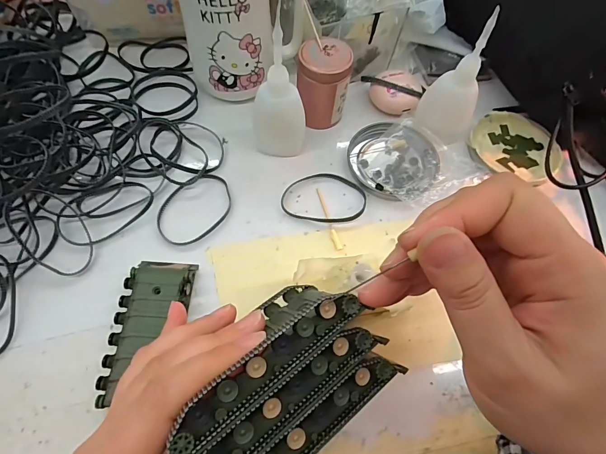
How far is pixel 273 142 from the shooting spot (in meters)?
0.307

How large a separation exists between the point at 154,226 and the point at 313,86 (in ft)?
0.572

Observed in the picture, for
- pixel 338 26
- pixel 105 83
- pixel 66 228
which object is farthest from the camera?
pixel 105 83

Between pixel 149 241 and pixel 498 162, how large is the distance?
30.9 centimetres

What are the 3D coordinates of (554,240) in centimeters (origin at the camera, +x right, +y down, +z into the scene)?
(8.7, 0.5, 12.3)

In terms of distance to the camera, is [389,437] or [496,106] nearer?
[389,437]

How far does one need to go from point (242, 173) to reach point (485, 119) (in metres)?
0.238

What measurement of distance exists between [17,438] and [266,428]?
18.1 centimetres

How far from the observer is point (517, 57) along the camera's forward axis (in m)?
0.321

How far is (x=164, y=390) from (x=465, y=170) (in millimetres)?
284

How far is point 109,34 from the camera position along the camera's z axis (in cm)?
36.3

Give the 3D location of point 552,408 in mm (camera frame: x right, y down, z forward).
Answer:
(85, 62, 122)

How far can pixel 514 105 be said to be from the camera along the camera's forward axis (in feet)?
1.184

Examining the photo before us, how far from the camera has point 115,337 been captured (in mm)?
230

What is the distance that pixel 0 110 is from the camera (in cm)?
28.0

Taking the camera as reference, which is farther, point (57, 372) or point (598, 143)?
point (598, 143)

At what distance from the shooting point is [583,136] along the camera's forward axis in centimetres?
32.3

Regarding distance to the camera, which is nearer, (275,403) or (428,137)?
(275,403)

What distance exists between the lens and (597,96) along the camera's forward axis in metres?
0.314

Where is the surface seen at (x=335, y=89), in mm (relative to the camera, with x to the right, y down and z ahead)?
(27, -115, 298)

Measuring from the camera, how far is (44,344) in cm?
23.9

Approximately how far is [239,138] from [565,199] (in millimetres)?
297

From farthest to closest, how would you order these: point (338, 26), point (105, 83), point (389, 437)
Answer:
point (105, 83), point (338, 26), point (389, 437)
